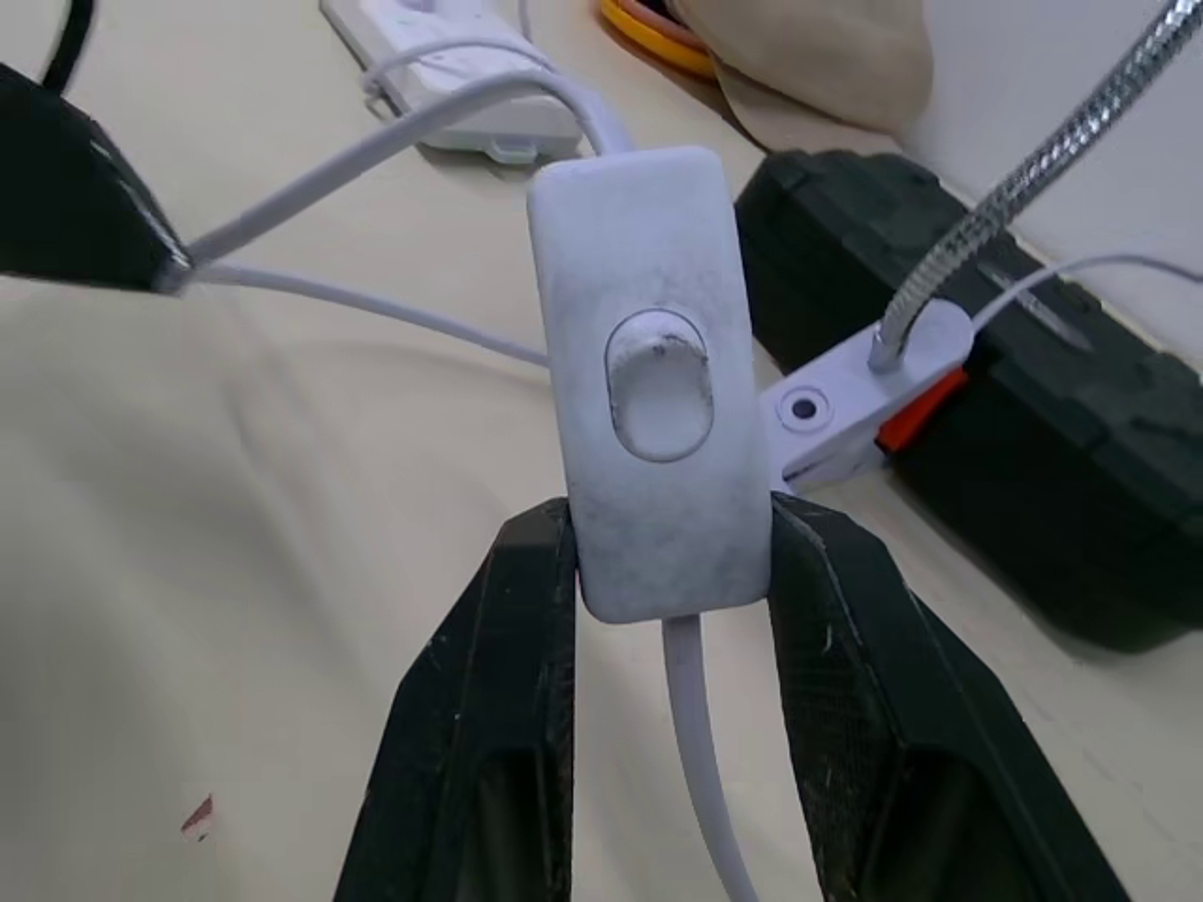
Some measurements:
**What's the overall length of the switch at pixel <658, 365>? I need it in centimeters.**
1.8 cm

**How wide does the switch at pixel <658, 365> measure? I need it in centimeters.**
1.1 cm

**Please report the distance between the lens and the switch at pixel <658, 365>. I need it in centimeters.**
8.5 cm

